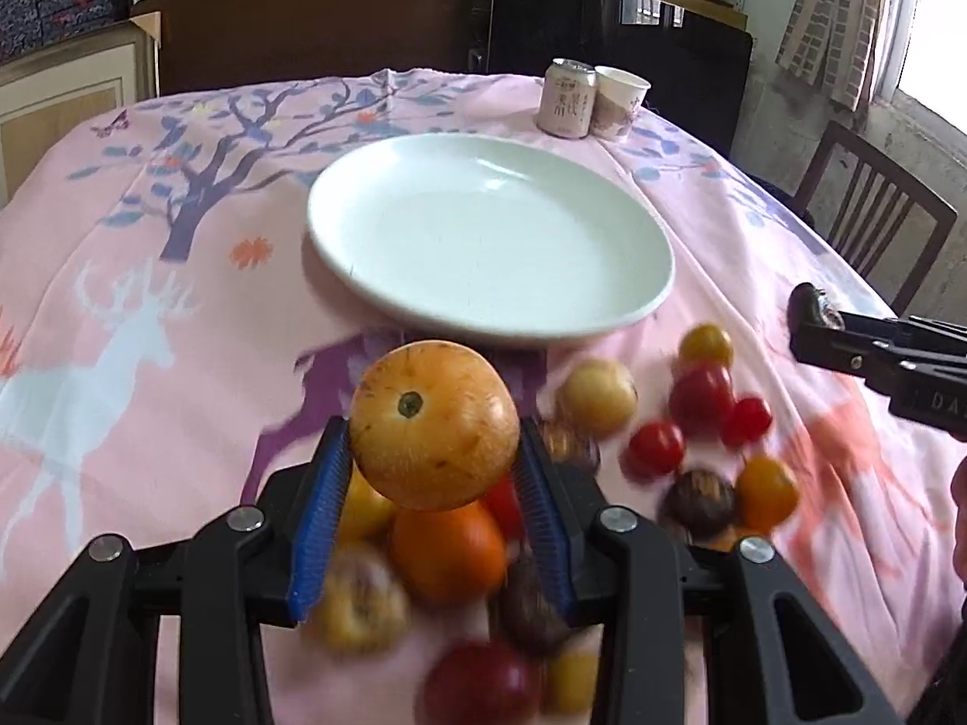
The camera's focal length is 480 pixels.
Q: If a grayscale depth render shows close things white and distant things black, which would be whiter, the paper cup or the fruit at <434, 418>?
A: the fruit
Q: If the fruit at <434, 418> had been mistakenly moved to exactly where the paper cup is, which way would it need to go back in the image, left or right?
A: left
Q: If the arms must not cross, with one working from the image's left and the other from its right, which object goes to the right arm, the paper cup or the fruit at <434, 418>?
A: the paper cup
